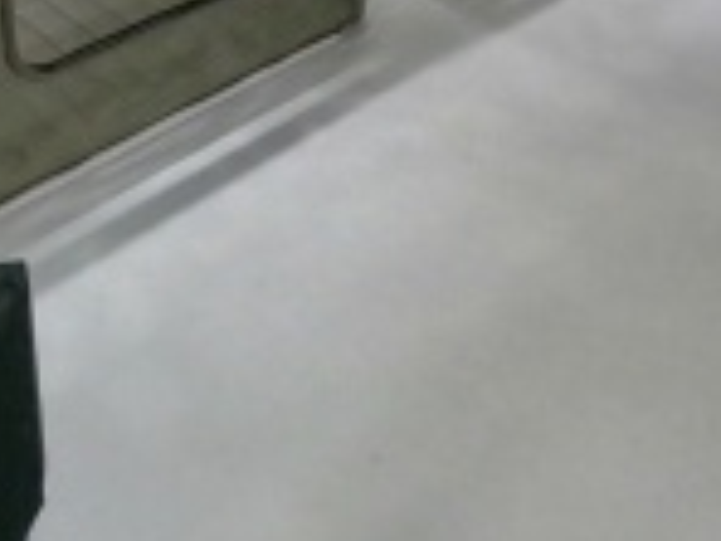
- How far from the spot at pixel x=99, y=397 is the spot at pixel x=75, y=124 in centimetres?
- Close to 6.4 centimetres.
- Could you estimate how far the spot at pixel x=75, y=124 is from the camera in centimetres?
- Approximately 22.8 centimetres.
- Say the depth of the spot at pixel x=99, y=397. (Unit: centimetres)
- Depth: 19.8 centimetres.
